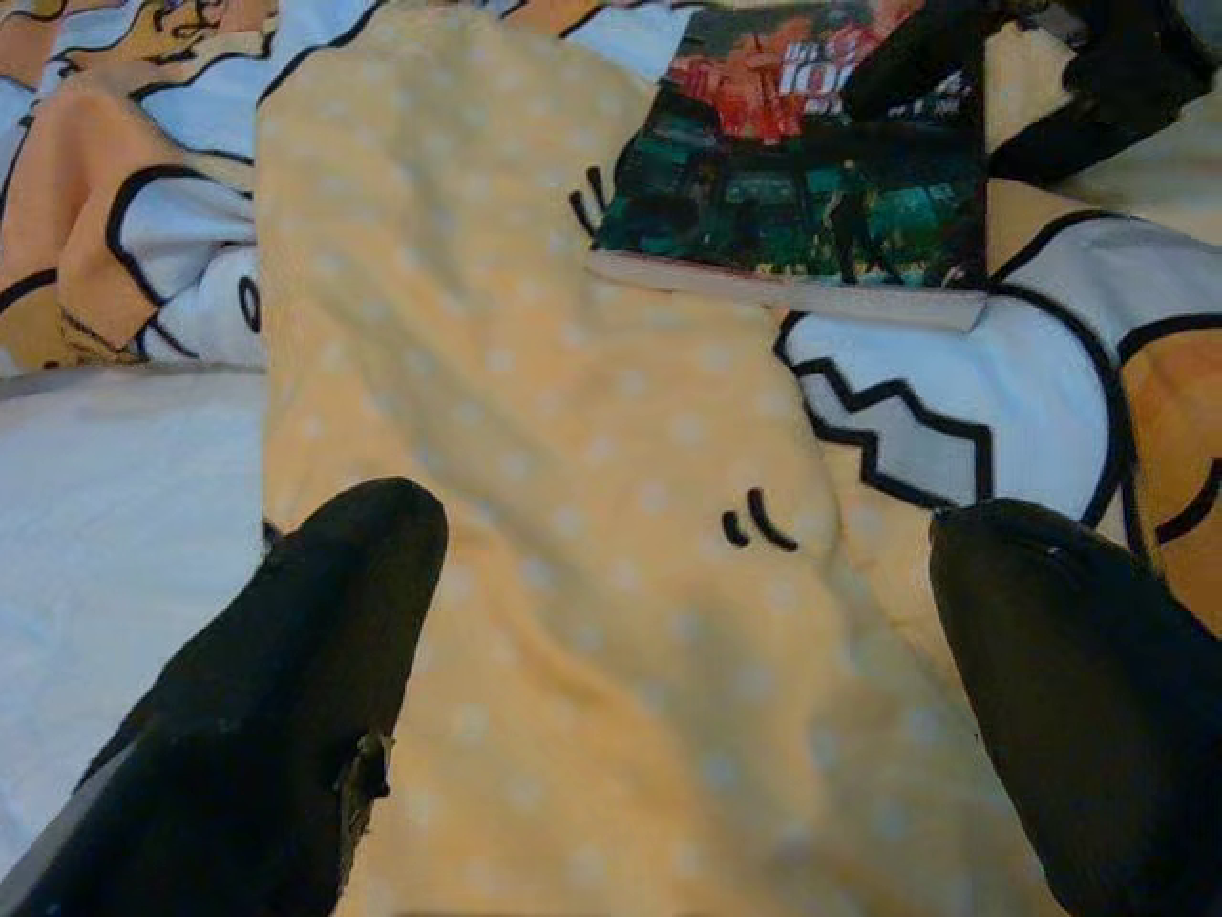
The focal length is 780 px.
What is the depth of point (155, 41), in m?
0.543
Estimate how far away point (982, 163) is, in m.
0.290
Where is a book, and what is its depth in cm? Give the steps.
Position in the image: (757, 195)
Opposite edges: (639, 130), (986, 170)
Span in the image = √((986 - 639)² + (170 - 130)²) = 349 px
Real span ≈ 13.6 cm
Distance = focal length × real span / span in the image = 780 × 13.6 / 349 = 30.4 cm
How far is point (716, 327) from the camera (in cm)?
27.0
